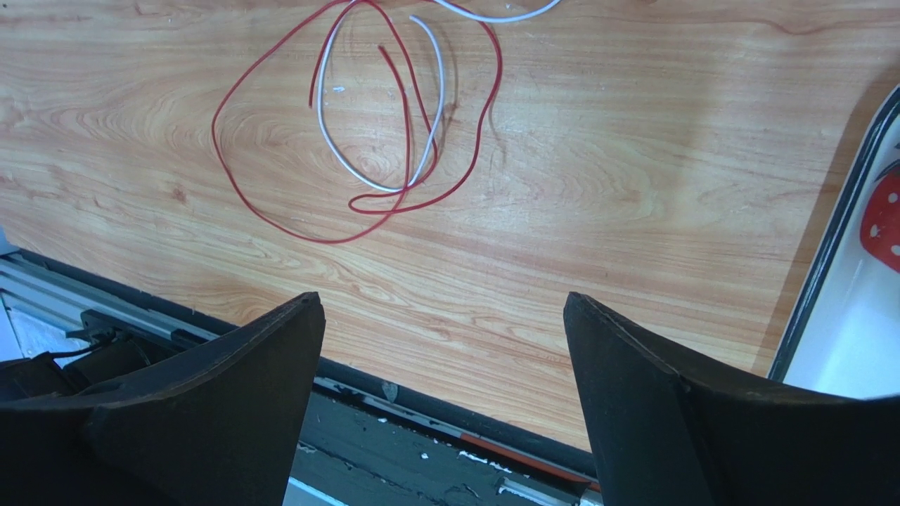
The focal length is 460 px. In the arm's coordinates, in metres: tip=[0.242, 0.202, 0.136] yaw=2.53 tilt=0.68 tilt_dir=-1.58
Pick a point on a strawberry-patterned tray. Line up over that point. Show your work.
Strawberry-patterned tray: at (839, 350)
Spot straight below the gripper: (538, 215)
Offset right in the image: about 0.145 m
Offset up in the image: about -0.048 m
Image right, in the arm's axes = (cos(yaw), sin(yaw)) = (cos(2.53), sin(2.53)) = (-0.819, 0.574)
Image up, in the arm's axes = (-sin(yaw), cos(yaw)) = (-0.574, -0.819)
Move = offset right * image right + offset up * image up = 0.145 * (-0.819, 0.574) + (-0.048) * (-0.574, -0.819) = (-0.091, 0.123) m
Goal = tip + move = (0.242, 0.202) + (-0.091, 0.123) = (0.151, 0.325) m
Distance to move = sqrt((-0.091)^2 + 0.123^2) = 0.153 m
Lined up to begin with (within 0.02 m)? 0.153 >= 0.02, so no
